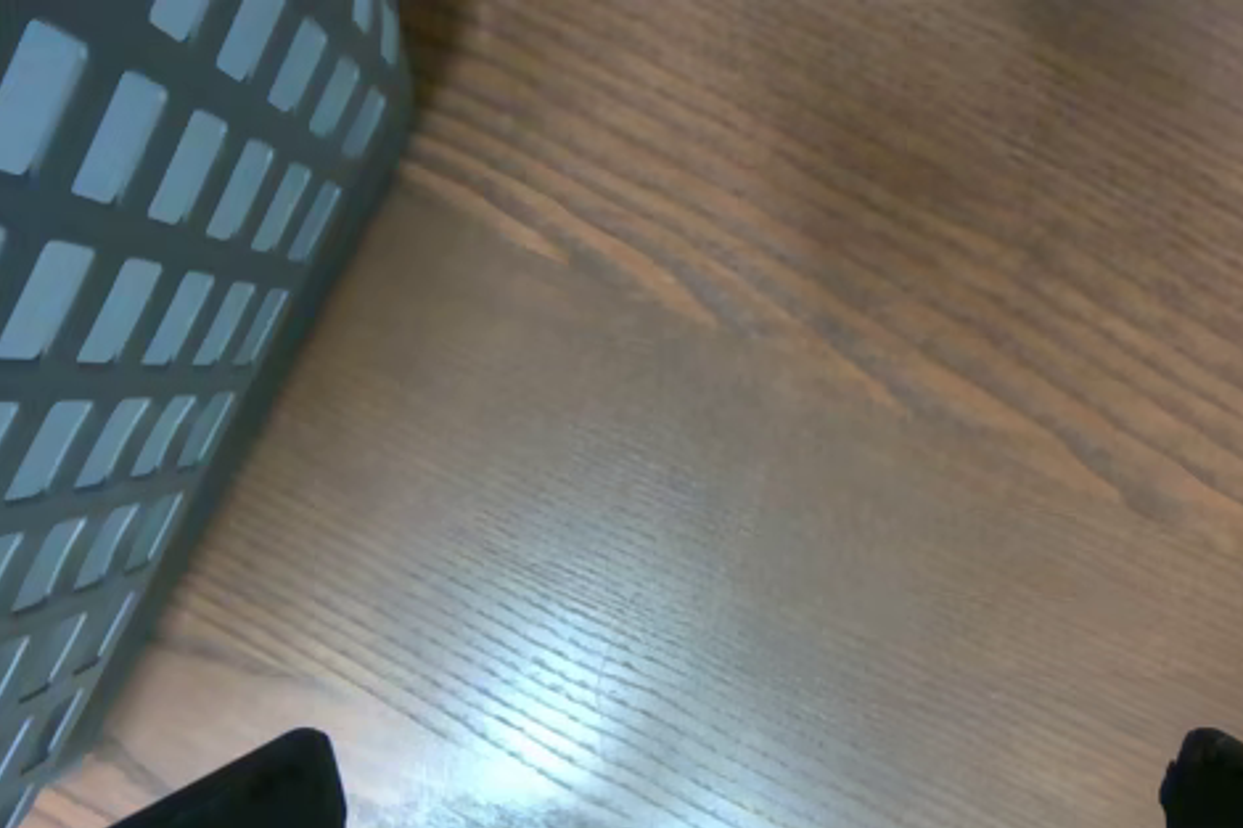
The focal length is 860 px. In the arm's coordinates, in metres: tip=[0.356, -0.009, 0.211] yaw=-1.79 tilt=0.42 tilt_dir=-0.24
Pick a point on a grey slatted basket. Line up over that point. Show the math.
Grey slatted basket: at (146, 144)
Where the gripper would land: (735, 550)
Offset right in the image ≈ -0.123 m
Offset up in the image ≈ 0.099 m
Image right, in the arm's axes = (cos(yaw), sin(yaw)) = (cos(-1.79), sin(-1.79)) = (-0.217, -0.976)
Image up, in the arm's axes = (-sin(yaw), cos(yaw)) = (0.976, -0.217)
Move = offset right * image right + offset up * image up = -0.123 * (-0.217, -0.976) + 0.099 * (0.976, -0.217) = (0.123, 0.099) m
Target = tip + move = (0.356, -0.009) + (0.123, 0.099) = (0.479, 0.090) m
Length of the move = sqrt(0.123^2 + 0.099^2) = 0.158 m
Already lined up (within 0.02 m)? 0.158 >= 0.02, so no
